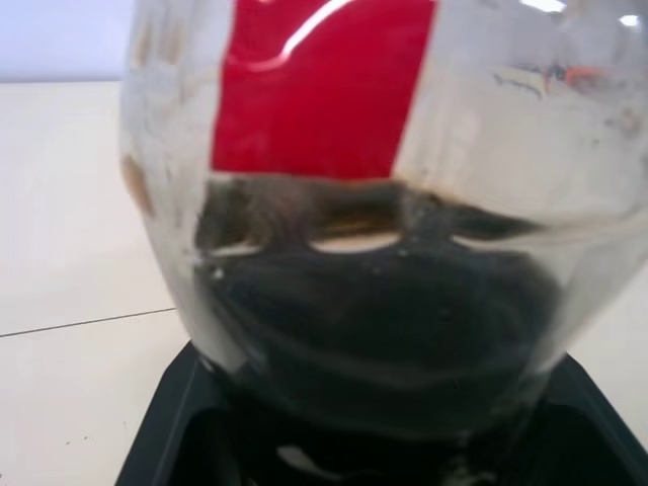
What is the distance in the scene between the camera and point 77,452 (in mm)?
111

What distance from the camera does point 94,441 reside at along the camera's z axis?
0.11 meters

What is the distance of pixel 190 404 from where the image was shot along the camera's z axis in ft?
0.21
